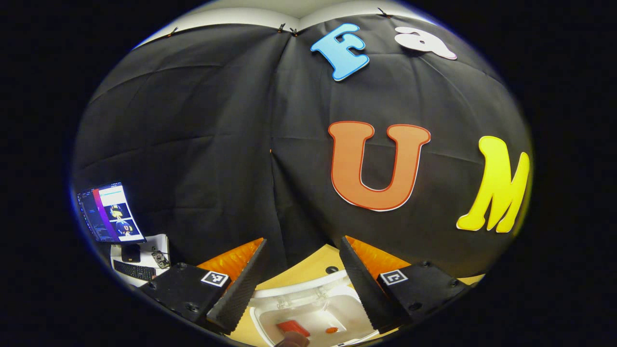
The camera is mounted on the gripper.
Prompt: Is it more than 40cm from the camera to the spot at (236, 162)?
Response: yes

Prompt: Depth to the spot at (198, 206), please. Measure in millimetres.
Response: 514mm

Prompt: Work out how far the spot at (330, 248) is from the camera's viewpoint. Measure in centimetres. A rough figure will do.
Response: 68cm

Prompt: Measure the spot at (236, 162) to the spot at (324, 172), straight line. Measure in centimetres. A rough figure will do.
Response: 35cm

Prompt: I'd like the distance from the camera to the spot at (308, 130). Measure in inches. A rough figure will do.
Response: 22in

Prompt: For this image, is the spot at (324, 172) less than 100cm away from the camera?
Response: yes

